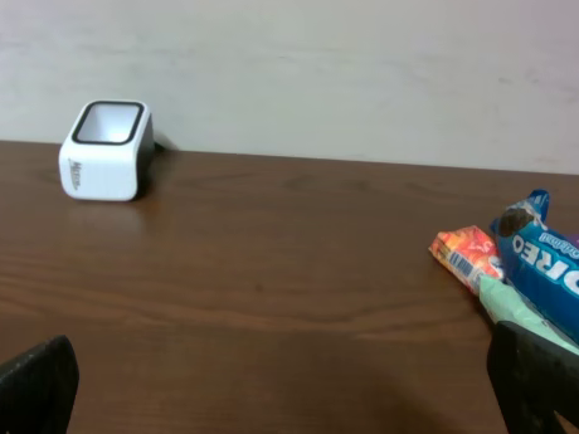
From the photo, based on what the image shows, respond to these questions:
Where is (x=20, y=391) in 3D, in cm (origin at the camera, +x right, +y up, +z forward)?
(-4.9, -3.2, 7.1)

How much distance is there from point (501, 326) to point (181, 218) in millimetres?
400

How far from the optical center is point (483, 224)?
48.6 centimetres

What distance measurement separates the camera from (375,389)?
284 millimetres

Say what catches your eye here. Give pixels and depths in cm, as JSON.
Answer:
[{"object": "blue Oreo pack", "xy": [565, 284], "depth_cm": 30.3}]

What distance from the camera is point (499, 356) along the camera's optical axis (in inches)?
3.66

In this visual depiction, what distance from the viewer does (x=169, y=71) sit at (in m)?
0.545

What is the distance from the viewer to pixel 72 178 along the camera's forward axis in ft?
1.455

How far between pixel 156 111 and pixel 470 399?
20.05 inches

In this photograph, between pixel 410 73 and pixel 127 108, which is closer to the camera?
pixel 127 108

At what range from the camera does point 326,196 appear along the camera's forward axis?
520 mm

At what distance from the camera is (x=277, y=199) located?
508 millimetres

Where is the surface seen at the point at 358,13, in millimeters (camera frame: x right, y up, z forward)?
(85, 256, 514)

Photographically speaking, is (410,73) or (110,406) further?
(410,73)

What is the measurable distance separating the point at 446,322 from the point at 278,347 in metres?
0.143

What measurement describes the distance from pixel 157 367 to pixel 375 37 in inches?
18.31

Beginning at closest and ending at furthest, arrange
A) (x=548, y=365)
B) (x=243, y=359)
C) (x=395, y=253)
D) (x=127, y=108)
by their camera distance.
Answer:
(x=548, y=365) < (x=243, y=359) < (x=395, y=253) < (x=127, y=108)

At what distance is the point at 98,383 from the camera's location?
0.270m
